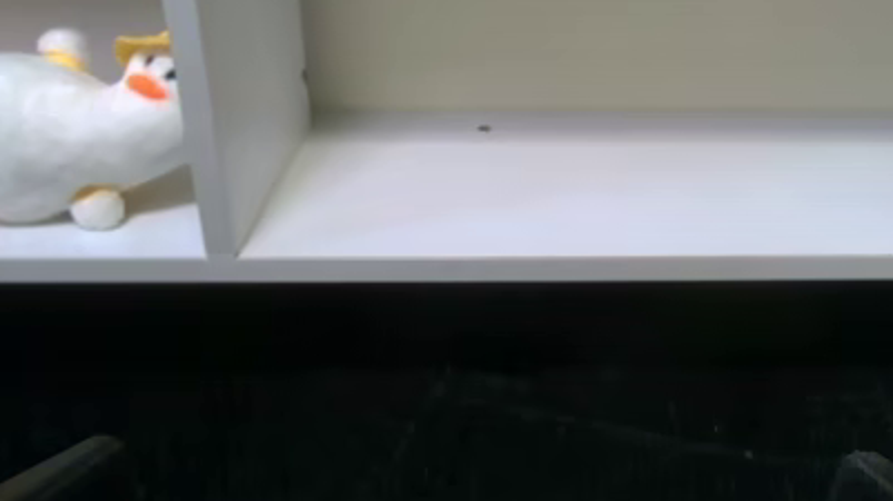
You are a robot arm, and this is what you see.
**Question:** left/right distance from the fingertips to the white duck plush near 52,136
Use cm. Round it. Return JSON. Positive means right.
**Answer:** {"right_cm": -19}

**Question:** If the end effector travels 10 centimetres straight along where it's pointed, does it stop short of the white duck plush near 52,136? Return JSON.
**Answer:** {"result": true}

